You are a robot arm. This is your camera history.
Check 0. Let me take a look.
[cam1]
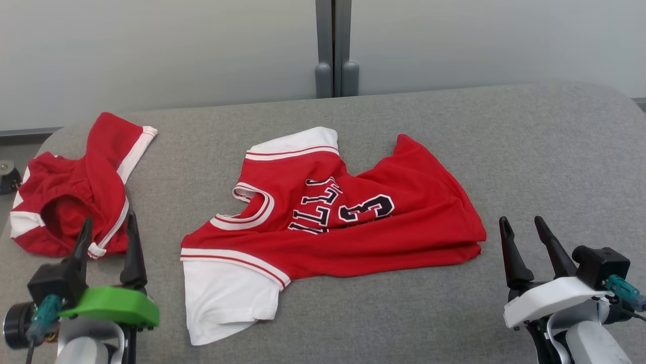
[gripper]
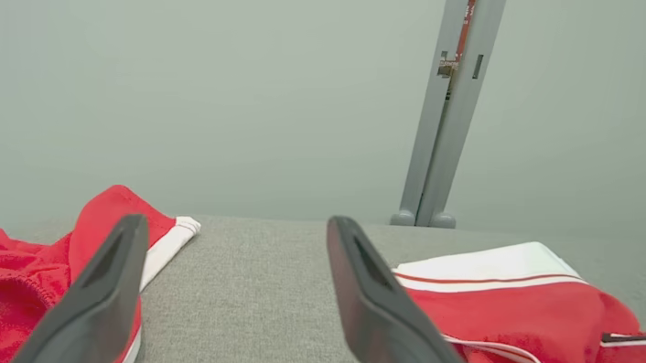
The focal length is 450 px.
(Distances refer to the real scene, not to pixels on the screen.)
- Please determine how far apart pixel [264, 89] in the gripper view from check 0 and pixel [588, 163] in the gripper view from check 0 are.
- The direct distance between pixel [264, 89] in the gripper view from check 0 and pixel [588, 163] in the gripper view from check 0 works out to 530 mm.
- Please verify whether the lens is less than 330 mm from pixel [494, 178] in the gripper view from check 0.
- no
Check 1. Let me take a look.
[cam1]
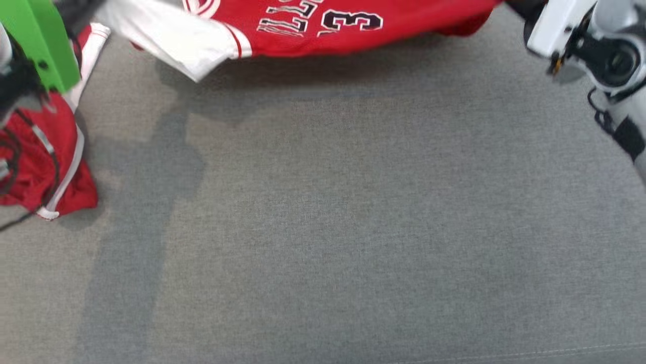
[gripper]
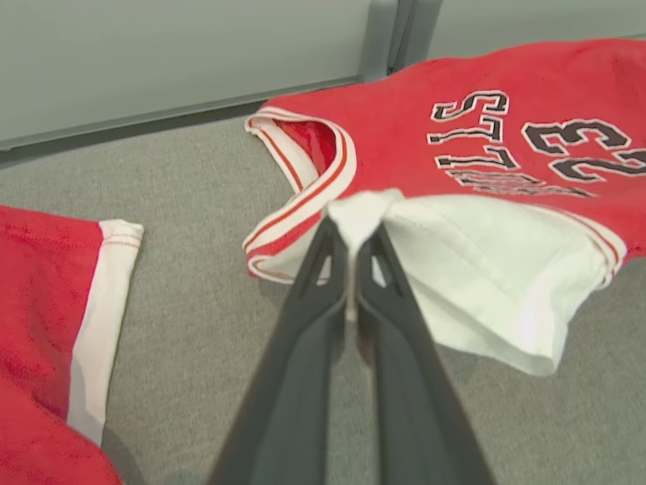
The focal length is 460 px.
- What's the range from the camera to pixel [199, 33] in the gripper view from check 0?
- From the look of it, pixel [199, 33] in the gripper view from check 0 is 656 mm from the camera.
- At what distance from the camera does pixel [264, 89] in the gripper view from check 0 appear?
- The distance from the camera to pixel [264, 89] in the gripper view from check 0 is 701 mm.
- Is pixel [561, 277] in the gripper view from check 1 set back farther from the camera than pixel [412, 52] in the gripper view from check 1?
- no
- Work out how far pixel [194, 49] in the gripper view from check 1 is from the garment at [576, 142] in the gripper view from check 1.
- The real-world distance between pixel [194, 49] in the gripper view from check 1 and the garment at [576, 142] in the gripper view from check 1 is approximately 479 mm.
